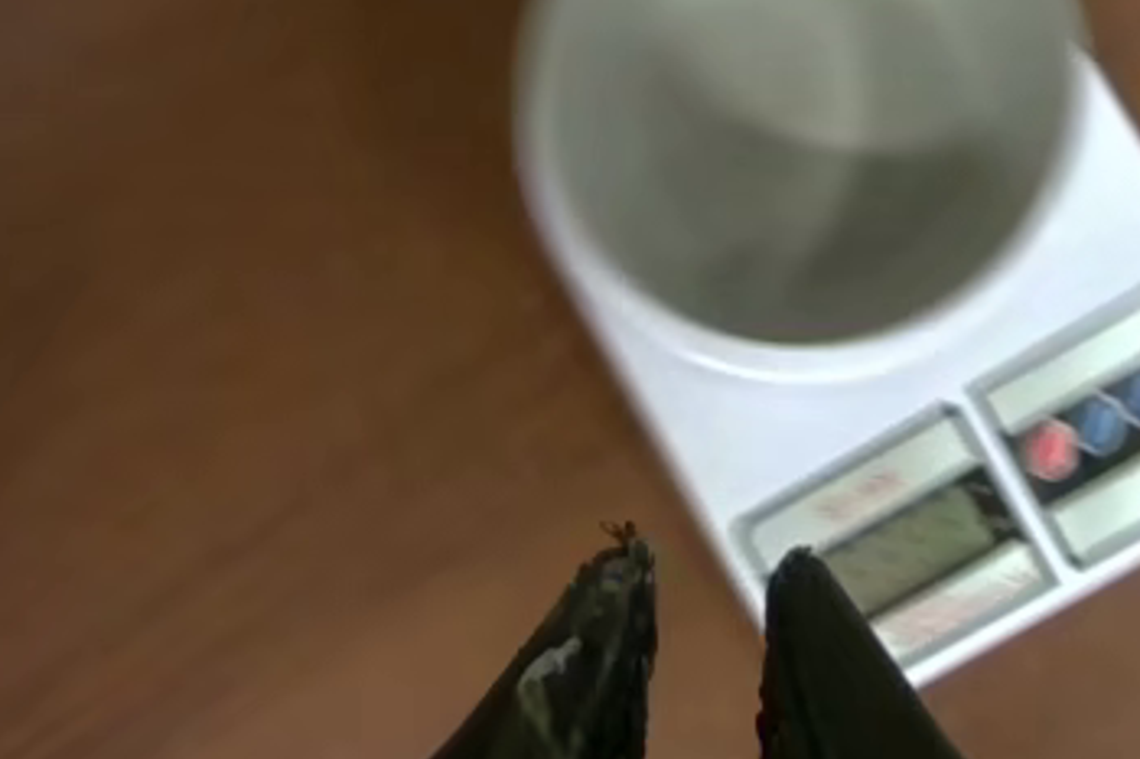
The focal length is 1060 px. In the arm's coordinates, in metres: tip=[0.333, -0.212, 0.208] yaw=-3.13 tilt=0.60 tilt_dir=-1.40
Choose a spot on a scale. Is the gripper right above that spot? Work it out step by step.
Scale: at (998, 447)
Going straight down, the gripper lands at: (799, 455)
Error right in the image ≈ 0.053 m
Error up in the image ≈ 0.002 m
Image right, in the arm's axes = (cos(yaw), sin(yaw)) = (cos(-3.13), sin(-3.13)) = (-1.000, -0.012)
Image up, in the arm's axes = (-sin(yaw), cos(yaw)) = (0.012, -1.000)
Move = error right * image right + error up * image up = 0.053 * (-1.000, -0.012) + 0.002 * (0.012, -1.000) = (-0.053, -0.003) m
Goal = tip + move = (0.333, -0.212) + (-0.053, -0.003) = (0.280, -0.215) m
Distance to move = sqrt((-0.053)^2 + (-0.003)^2) = 0.053 m
Lined up (within 0.02 m)? 0.053 >= 0.02, so no
